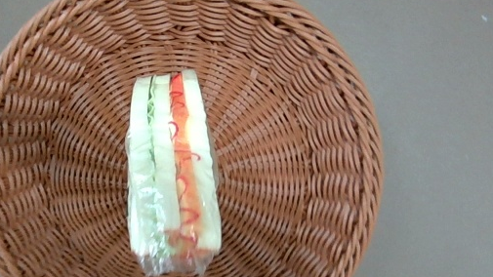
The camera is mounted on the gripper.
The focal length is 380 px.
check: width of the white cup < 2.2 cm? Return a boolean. white cup not found
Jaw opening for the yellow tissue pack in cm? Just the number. no yellow tissue pack visible
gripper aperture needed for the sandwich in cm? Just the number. 5.2
